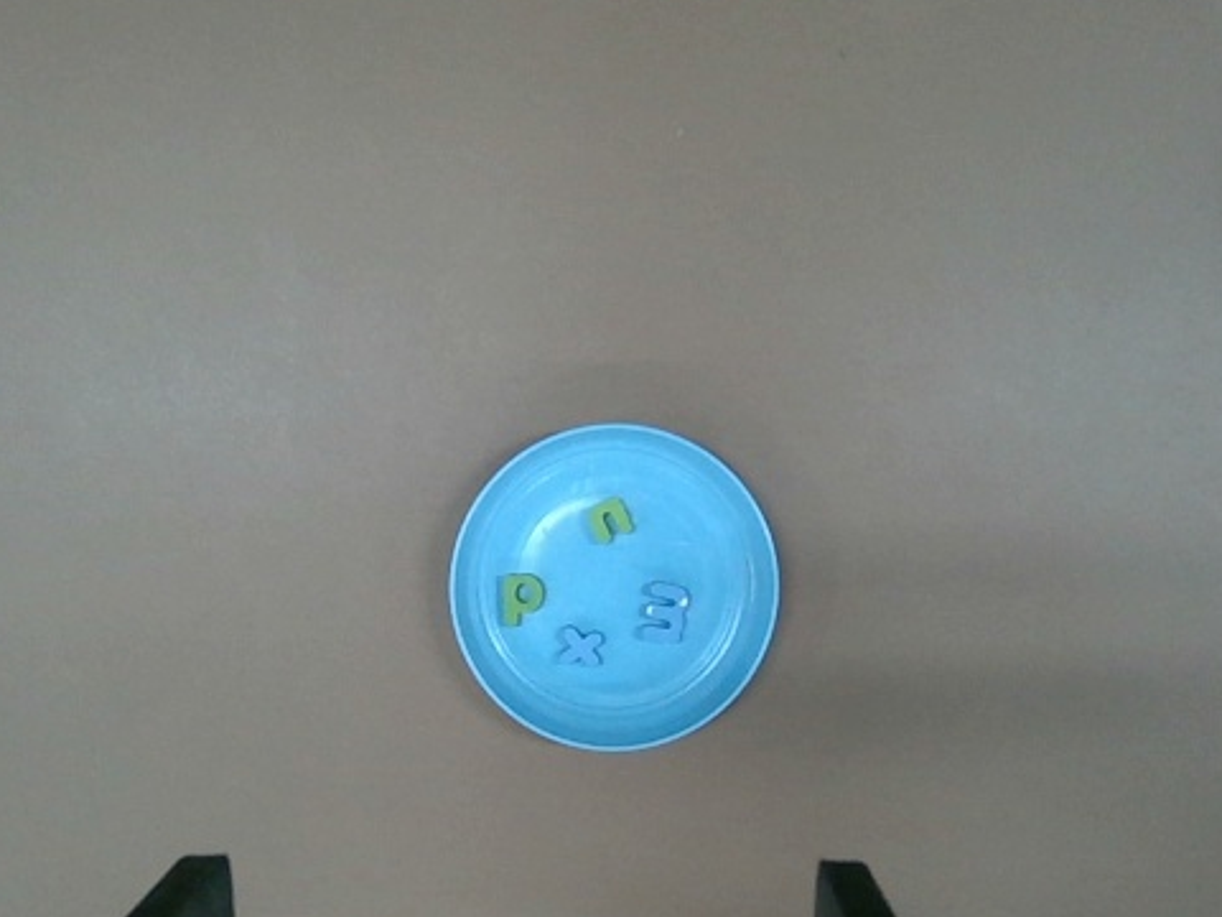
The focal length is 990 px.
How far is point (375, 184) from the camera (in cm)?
59.9
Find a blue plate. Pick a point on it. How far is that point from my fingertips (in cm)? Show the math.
Where the fingertips would meet: pixel (524, 916), depth ≈ 16.4 cm
Blue plate: pixel (719, 520), depth ≈ 61.3 cm
Forward = object depth - fingertip depth = 61.3 - 16.4 = 44.9 cm
Right of the fingertips ≈ 9.3 cm
Down from the fingertips ≈ -7.6 cm
Straight-line distance = √(forward² + right² + down²) = √(44.9² + 9.3² + (-7.6)²) = 46.5 cm
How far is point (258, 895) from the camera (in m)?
0.63
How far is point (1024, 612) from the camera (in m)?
0.64
